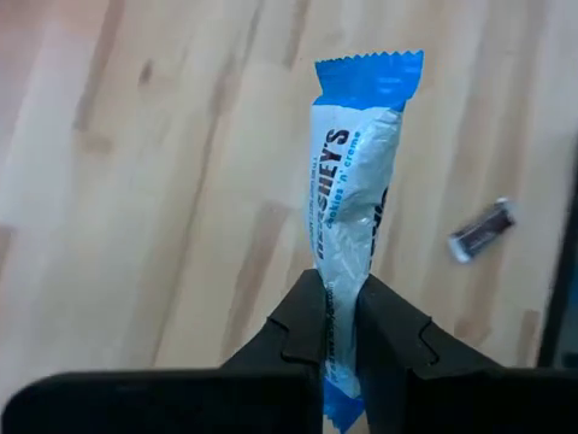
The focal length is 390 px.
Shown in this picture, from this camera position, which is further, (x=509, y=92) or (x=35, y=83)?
(x=509, y=92)

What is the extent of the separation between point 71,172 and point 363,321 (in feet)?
1.132

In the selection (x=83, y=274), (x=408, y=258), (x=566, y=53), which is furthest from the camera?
(x=566, y=53)

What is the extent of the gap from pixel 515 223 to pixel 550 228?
4.2 centimetres

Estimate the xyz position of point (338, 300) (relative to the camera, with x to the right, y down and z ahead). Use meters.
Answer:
(0.012, 0.020, 0.091)

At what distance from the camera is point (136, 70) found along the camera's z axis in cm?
35.9

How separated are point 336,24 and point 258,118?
0.123 meters

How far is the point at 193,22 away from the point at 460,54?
26.9cm

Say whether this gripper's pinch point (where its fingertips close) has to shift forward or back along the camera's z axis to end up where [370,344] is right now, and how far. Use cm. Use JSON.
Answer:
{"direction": "back", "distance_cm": 3.3}

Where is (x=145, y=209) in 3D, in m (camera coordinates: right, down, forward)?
(-0.129, -0.007, 0.356)

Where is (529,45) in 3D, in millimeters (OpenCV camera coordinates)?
(257, -184, 406)

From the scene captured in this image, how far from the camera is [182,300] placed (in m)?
0.358

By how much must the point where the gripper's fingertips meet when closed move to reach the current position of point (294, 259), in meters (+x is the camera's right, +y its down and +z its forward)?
(-0.009, 0.020, 0.261)

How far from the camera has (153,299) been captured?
13.97 inches

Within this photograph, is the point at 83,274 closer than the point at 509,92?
Yes

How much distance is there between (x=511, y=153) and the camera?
39.9 cm

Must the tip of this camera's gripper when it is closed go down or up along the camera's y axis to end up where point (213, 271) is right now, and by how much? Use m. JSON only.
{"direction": "down", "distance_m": 0.030}

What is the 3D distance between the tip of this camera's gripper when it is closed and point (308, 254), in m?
0.264

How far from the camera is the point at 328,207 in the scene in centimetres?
9.4

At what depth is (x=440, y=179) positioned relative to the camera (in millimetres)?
389

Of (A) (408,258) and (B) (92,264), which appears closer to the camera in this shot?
(B) (92,264)

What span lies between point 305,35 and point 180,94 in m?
0.133

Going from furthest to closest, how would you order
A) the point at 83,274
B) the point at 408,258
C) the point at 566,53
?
the point at 566,53 → the point at 408,258 → the point at 83,274

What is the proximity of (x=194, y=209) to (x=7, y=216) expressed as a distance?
0.158 meters

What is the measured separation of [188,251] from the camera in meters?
0.360

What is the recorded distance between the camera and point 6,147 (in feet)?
1.131

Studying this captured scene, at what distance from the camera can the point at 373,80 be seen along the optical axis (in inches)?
3.61
